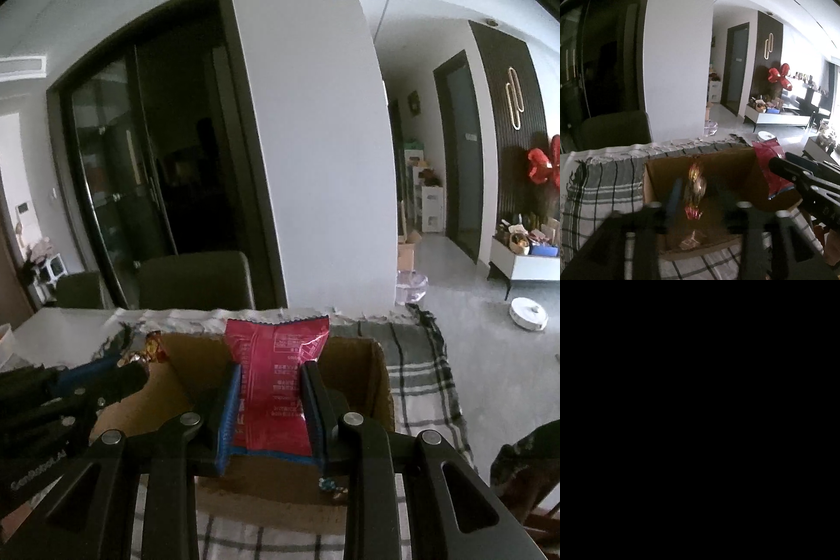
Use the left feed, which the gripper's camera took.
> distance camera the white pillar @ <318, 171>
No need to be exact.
About 111 cm.
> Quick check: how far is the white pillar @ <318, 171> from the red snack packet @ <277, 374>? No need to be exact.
About 114 cm.
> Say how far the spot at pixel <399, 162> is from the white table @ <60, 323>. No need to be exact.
About 391 cm.
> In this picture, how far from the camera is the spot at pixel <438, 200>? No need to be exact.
About 273 cm.
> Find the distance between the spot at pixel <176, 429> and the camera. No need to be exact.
About 7 cm.
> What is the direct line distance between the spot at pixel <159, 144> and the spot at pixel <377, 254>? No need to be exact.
About 135 cm.
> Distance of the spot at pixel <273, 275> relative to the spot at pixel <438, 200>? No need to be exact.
About 254 cm.
